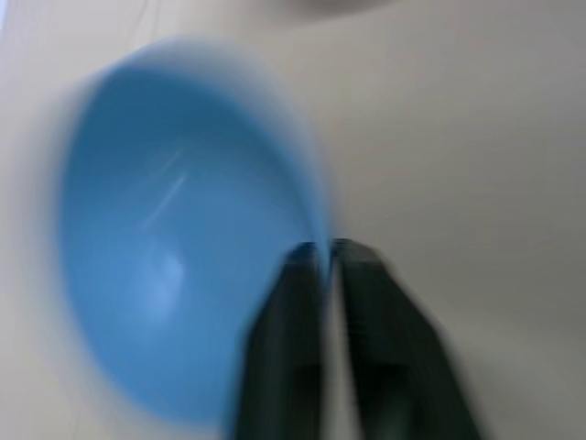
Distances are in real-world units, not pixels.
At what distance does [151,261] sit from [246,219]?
0.166 ft

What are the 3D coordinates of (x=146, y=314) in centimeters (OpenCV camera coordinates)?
(-6.4, 4.1, 15.6)

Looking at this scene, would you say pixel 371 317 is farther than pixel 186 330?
No

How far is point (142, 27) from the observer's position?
282 mm

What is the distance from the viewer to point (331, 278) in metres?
0.094

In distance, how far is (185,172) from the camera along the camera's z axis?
0.152 meters

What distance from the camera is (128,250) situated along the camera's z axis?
16.0 centimetres

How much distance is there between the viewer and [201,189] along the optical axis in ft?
0.499

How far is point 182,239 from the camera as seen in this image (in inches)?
6.23

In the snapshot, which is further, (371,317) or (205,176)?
(205,176)

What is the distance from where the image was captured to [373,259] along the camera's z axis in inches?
3.24

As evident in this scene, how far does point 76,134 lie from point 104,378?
101 mm

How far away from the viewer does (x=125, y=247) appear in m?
0.160

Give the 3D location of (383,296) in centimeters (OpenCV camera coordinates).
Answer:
(1.8, 1.5, 7.2)

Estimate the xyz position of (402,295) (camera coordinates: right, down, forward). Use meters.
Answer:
(0.022, 0.015, 0.073)

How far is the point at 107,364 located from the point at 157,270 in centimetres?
4.4

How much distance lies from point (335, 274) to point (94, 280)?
0.408ft

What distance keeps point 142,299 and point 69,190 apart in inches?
2.24

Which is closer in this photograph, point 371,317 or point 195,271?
point 371,317

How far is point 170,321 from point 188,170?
6.5 centimetres

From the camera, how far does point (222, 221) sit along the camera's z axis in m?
0.150
